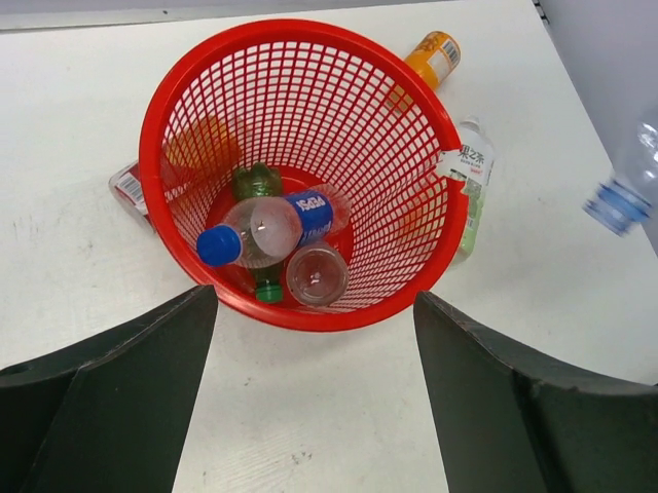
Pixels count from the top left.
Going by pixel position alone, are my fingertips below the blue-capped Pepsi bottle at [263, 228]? yes
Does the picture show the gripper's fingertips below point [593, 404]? no
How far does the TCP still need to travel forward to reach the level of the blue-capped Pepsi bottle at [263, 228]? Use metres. 0.156
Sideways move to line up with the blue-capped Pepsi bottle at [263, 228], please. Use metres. left by 0.052
